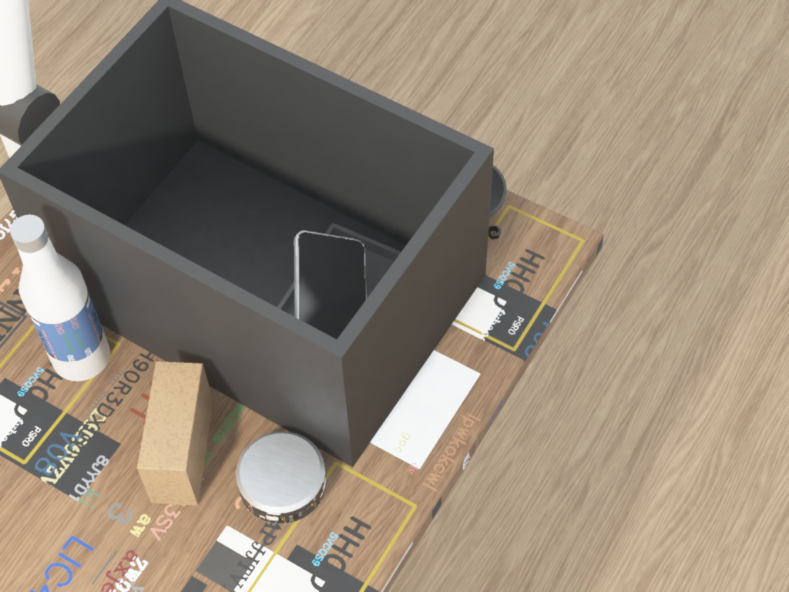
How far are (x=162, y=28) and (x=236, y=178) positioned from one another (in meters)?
0.208

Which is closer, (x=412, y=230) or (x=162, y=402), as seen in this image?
(x=162, y=402)

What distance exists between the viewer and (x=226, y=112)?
1508 mm

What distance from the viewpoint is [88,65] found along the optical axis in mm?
2765

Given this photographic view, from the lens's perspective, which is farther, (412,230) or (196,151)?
(196,151)

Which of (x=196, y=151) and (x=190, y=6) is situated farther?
(x=196, y=151)

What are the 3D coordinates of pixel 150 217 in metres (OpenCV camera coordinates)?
(-0.266, -0.085, 1.539)

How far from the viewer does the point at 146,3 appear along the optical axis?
2.848 meters

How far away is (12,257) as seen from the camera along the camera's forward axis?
151.9 centimetres

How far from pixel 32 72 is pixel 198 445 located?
1.293 ft

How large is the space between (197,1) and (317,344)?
1.796 metres

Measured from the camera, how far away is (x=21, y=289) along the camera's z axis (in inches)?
52.11

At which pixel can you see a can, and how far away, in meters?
(281,477), 1.339 meters

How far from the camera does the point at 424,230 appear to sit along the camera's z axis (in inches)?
49.65

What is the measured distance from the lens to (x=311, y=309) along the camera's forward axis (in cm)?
140.1

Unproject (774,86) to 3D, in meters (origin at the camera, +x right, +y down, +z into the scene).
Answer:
(0.729, -0.401, 2.705)

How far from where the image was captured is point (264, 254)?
1.511 metres

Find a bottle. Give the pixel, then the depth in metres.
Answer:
(58,304), 1.318 metres

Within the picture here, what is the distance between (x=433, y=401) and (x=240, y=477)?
8.34 inches
